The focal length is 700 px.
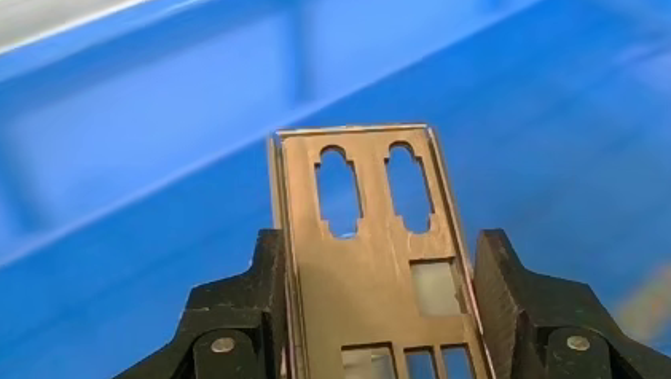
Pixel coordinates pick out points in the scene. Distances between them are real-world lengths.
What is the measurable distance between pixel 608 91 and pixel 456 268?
0.631 feet

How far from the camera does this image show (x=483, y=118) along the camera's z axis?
1.005 feet

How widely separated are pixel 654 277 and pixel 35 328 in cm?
21.6

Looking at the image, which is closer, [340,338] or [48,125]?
[340,338]

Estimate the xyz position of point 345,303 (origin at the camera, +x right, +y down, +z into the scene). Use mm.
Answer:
(2, 26, 155)

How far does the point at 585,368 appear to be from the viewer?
0.11m

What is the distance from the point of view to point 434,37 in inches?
13.01

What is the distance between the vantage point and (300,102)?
11.74 inches

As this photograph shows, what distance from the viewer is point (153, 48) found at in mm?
239

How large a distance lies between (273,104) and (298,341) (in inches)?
6.18

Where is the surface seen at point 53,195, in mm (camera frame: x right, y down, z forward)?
(-100, 2, 245)

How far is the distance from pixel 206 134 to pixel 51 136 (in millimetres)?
61

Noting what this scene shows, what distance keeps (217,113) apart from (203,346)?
16.8 centimetres

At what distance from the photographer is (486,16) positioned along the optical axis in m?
0.35

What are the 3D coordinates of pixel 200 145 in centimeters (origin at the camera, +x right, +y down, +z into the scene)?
(-5.3, -1.7, 27.6)

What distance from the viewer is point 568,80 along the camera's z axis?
32.4 cm

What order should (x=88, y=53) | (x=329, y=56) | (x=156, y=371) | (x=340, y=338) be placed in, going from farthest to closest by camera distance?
1. (x=329, y=56)
2. (x=88, y=53)
3. (x=340, y=338)
4. (x=156, y=371)

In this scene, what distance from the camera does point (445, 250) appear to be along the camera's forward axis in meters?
0.17

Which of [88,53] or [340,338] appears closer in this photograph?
[340,338]

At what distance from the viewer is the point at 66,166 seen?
0.24 metres

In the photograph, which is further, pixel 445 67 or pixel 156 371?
pixel 445 67

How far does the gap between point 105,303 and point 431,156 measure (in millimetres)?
126

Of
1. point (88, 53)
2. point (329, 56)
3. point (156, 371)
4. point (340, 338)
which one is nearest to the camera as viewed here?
point (156, 371)
